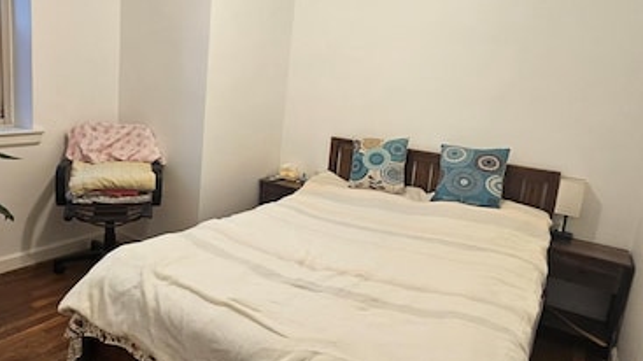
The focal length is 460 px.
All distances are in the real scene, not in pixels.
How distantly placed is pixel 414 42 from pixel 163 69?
1718mm

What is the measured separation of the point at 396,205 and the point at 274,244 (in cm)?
96

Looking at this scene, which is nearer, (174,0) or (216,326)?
(216,326)

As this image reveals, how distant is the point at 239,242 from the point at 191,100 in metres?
1.35

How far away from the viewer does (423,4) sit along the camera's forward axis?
308cm

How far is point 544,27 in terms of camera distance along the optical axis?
2.78 metres

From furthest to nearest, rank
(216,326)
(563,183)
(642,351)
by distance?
1. (563,183)
2. (642,351)
3. (216,326)

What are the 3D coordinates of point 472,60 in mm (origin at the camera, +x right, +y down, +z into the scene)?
(971, -779, 2985)

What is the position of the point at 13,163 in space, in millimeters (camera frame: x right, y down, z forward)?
(-1885, -103, 2747)

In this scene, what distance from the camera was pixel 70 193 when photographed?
2675mm

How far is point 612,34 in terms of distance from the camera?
8.67 feet

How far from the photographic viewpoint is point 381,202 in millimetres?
2776

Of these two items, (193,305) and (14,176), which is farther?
(14,176)

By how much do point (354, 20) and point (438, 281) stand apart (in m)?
2.19

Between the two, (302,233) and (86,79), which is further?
(86,79)

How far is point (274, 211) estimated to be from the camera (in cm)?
254

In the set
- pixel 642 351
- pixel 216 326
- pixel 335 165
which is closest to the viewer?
pixel 216 326

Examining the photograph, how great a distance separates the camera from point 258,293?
62.4 inches

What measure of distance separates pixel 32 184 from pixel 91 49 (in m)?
0.97

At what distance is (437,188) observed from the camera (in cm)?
296

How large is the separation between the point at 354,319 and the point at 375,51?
228 cm

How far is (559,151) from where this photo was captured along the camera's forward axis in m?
2.84

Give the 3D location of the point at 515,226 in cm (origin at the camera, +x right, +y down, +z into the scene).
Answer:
(103, 25, 249)
